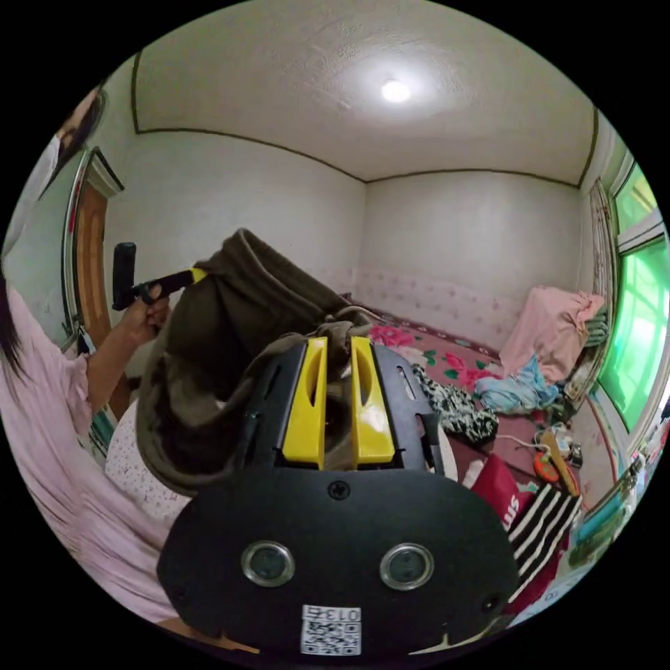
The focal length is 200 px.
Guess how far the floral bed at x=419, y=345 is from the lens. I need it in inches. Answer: 65.5 in
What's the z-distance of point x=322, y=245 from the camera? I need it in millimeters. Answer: 2436 mm
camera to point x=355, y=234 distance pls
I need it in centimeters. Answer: 266.2 cm
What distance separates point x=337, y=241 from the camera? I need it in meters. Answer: 2.542 m
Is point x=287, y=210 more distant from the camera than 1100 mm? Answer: Yep
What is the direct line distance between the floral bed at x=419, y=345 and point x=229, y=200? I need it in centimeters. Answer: 241.4 cm
